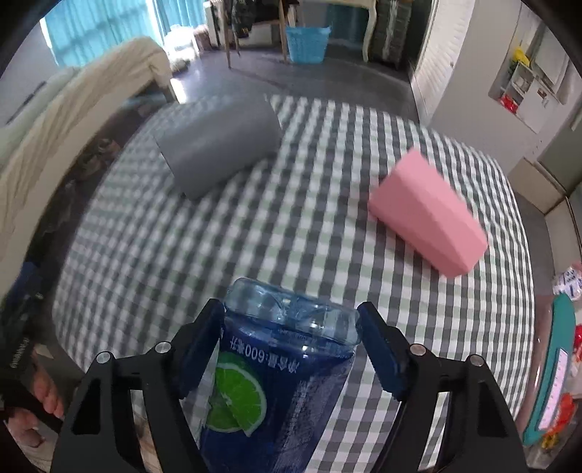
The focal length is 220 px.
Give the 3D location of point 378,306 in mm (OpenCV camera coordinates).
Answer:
(66, 47, 157)

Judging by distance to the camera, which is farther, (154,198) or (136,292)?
(154,198)

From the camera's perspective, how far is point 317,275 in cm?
16.8

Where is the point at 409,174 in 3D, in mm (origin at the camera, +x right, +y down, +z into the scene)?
(80, -47, 131)

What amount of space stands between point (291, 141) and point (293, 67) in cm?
166.9

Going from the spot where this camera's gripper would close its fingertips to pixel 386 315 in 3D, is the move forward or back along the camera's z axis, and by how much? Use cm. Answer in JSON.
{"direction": "forward", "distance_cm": 2.5}

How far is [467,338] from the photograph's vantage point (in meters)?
0.140

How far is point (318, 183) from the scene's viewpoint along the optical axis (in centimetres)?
20.2

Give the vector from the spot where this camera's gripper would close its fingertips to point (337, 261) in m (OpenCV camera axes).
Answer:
(0.035, -0.023, 0.042)

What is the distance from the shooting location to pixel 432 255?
0.484ft

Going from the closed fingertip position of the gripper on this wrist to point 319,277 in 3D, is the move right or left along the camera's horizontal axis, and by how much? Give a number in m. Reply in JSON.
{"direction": "right", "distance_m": 0.020}

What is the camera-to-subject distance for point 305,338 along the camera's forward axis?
8.1 cm

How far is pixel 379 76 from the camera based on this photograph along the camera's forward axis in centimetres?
131.7

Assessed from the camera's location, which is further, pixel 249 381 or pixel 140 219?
pixel 140 219

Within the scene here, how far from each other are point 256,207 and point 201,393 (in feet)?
0.528

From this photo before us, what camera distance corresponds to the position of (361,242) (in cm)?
17.8

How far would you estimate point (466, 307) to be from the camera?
0.151 metres

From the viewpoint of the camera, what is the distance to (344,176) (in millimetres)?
205

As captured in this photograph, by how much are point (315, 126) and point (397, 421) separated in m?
0.269

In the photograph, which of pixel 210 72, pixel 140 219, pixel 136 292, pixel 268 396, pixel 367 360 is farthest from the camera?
pixel 210 72

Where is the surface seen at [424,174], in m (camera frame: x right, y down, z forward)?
(0.094, -0.049, 0.133)

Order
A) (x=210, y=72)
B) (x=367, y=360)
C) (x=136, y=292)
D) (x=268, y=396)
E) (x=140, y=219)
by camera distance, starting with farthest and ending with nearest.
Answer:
1. (x=210, y=72)
2. (x=140, y=219)
3. (x=136, y=292)
4. (x=367, y=360)
5. (x=268, y=396)

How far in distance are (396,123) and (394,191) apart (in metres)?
0.172

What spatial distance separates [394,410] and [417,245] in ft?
0.428

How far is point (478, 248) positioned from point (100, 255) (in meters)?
0.345

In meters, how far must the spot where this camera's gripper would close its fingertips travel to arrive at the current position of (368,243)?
0.088

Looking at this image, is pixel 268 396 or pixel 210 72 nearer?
pixel 268 396
